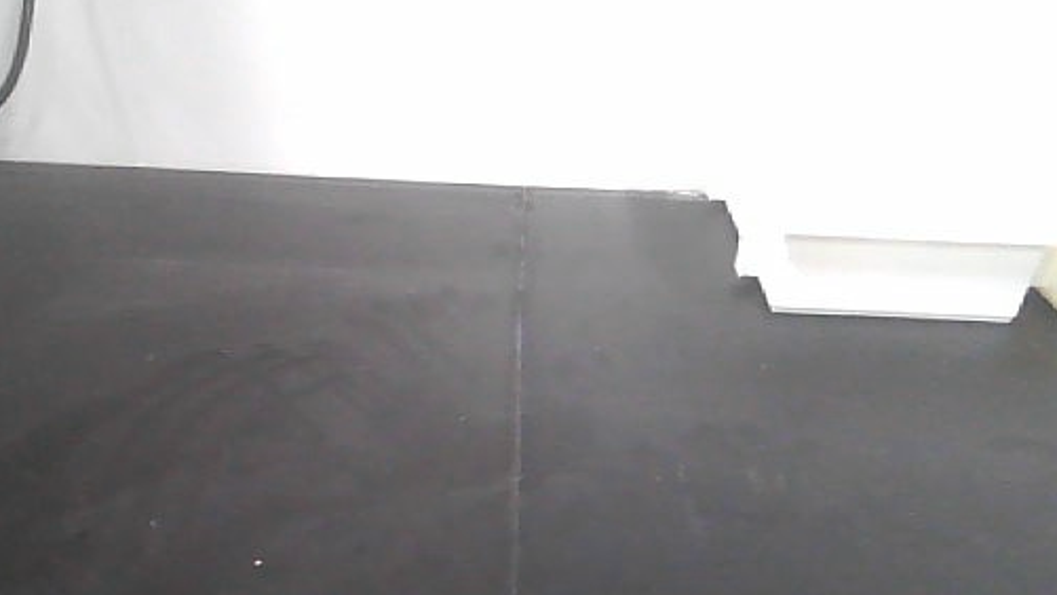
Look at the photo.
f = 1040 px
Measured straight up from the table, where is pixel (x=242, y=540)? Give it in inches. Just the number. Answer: 0.0
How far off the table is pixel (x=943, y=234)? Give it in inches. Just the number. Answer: 2.1
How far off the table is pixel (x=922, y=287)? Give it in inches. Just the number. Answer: 0.7
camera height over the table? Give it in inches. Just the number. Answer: 9.4
